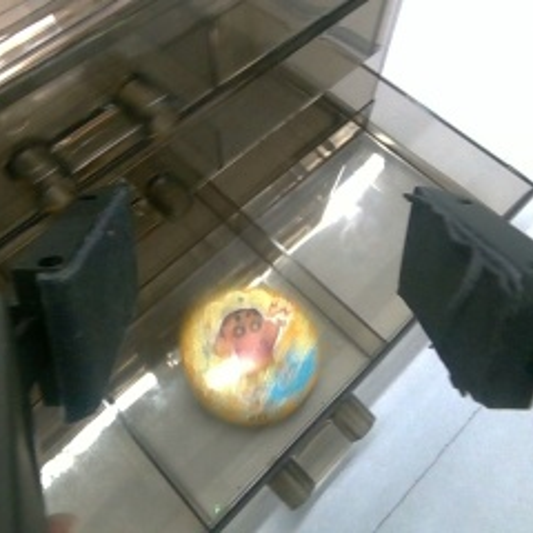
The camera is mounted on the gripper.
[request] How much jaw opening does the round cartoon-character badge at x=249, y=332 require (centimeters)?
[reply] Just about 4.1 cm.
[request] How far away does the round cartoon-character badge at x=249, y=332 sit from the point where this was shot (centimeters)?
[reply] Roughly 15.1 cm from the viewpoint.
